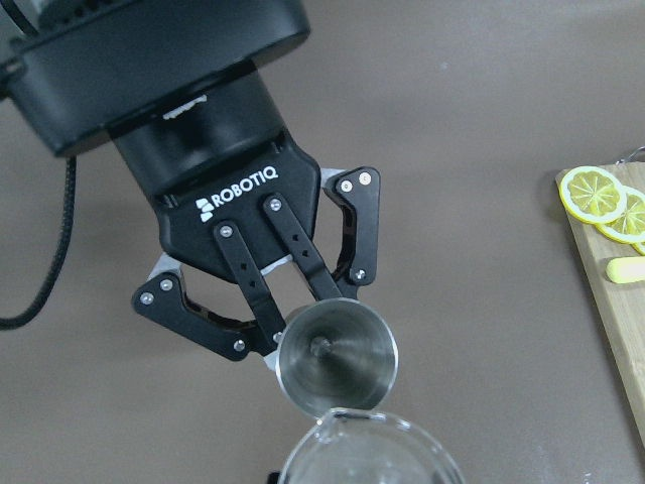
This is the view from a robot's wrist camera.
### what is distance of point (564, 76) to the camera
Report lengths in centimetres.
~50.4 cm

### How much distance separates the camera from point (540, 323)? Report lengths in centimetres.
~40.9 cm

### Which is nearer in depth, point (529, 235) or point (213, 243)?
point (213, 243)

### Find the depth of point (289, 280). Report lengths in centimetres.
~40.9 cm

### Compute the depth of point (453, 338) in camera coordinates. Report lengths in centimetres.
~40.0 cm

